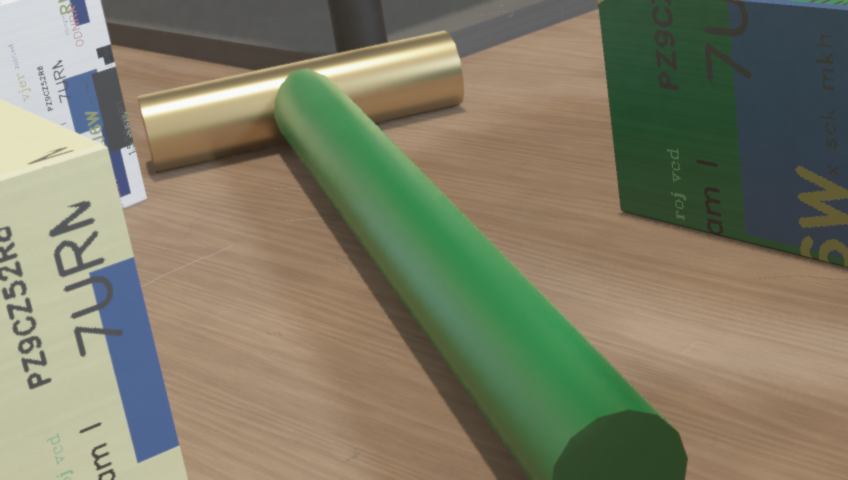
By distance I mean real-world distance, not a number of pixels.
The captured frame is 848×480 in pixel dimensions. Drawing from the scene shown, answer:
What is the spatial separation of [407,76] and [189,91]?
0.245 feet

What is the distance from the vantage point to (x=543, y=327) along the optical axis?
272 mm

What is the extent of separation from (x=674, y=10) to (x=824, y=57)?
44 millimetres

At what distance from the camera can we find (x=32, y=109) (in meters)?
0.43

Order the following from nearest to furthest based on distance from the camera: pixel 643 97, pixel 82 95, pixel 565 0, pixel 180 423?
pixel 180 423 → pixel 643 97 → pixel 82 95 → pixel 565 0

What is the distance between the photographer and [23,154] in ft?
0.81

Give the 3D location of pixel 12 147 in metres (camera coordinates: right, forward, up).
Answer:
(-0.072, 0.253, 0.016)

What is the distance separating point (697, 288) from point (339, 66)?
195 millimetres

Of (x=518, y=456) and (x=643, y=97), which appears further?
(x=643, y=97)

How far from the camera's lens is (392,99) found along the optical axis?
0.50 metres

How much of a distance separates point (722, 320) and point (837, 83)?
59 millimetres

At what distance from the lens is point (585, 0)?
2.022 feet

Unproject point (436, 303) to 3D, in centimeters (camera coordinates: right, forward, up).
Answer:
(0.3, 30.4, -1.3)

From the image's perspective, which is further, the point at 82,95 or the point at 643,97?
the point at 82,95

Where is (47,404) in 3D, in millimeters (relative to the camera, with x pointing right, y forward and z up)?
(-66, 251, -29)

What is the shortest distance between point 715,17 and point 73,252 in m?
0.17

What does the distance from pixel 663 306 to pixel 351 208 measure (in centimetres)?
9.0

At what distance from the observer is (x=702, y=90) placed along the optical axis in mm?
353

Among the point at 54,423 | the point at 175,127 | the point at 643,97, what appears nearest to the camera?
the point at 54,423

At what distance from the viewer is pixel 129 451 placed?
0.26m

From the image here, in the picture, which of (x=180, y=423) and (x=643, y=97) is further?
(x=643, y=97)

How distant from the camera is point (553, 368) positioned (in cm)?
25.5

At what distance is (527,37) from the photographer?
0.59 m
